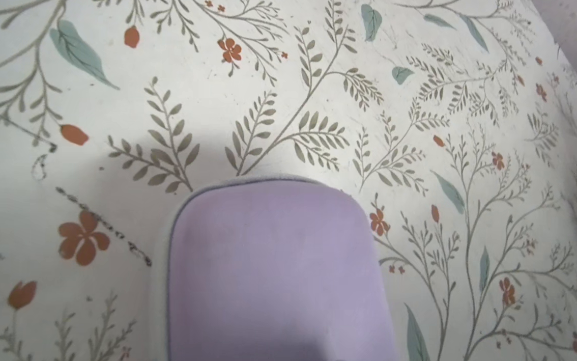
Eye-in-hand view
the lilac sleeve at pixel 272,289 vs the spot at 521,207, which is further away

The spot at 521,207

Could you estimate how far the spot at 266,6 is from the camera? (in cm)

Roughly 18.9cm

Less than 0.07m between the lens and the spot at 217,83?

No

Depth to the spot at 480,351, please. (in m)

Roughly 0.194m

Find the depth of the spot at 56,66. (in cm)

Roughly 11.8cm

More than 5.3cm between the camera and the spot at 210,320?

Yes

